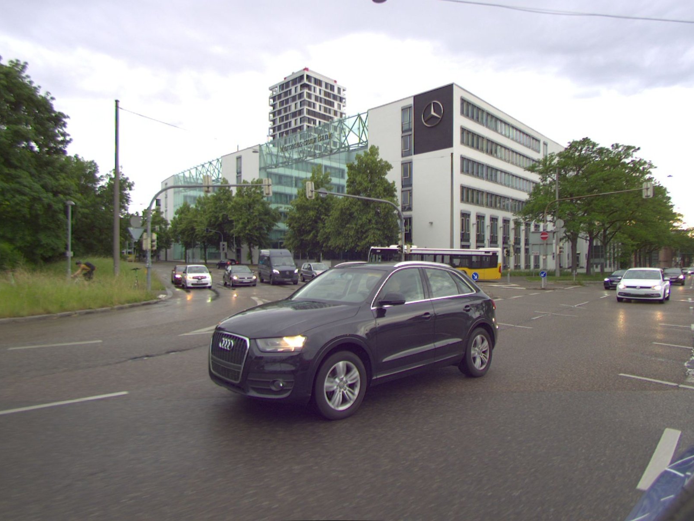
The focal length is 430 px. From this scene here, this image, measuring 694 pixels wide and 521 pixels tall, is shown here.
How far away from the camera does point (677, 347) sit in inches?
324

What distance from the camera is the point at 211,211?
7206cm

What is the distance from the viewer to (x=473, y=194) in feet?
179

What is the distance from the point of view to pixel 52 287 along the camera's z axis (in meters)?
13.6

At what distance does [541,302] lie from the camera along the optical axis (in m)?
17.8

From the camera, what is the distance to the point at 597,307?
15444 millimetres

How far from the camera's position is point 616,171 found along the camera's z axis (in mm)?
44296

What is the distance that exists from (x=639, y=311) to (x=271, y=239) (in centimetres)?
6084

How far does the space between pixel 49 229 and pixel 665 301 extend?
3253cm

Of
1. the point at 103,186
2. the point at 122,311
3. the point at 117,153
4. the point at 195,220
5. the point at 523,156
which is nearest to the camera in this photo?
the point at 122,311

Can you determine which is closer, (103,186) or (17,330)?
(17,330)

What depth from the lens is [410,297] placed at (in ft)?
16.0

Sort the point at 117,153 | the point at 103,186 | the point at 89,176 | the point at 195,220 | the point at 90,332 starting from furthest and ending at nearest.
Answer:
the point at 195,220, the point at 103,186, the point at 89,176, the point at 117,153, the point at 90,332

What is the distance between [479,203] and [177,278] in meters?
41.2

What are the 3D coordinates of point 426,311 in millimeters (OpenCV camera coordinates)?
(957, 582, 5219)

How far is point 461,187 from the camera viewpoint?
52646 mm

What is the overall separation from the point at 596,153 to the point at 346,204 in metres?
28.4

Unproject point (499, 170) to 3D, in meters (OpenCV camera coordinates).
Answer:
(21.11, -12.06, 60.45)

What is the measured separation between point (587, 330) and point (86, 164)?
4637 cm

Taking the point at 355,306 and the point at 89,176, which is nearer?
the point at 355,306

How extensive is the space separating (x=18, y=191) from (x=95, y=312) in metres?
12.3

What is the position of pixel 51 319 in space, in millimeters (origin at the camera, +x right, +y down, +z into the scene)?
(-8822, 1687, 12608)

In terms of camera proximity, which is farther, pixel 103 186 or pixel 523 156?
pixel 523 156
